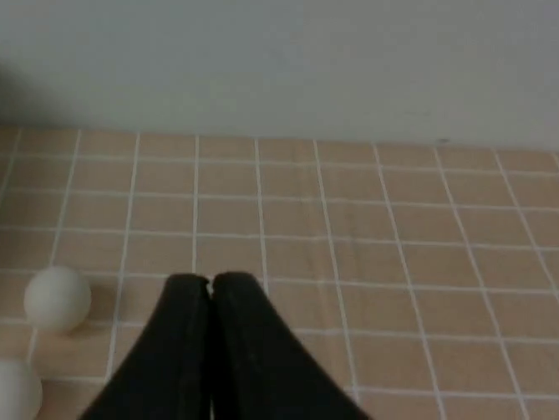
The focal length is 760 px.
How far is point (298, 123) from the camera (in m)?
0.62
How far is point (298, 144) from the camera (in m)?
0.62
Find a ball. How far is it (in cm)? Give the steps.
Position in the image: (59, 291)
Endpoints: (24, 299), (90, 299)
Size in the image = 90 − 24 = 66 px
Real size ≈ 3.9 cm
Depth = focal length × real size ÷ size in the image = 760 × 3.9 ÷ 66 = 44.9 cm
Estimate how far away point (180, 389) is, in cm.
8.2
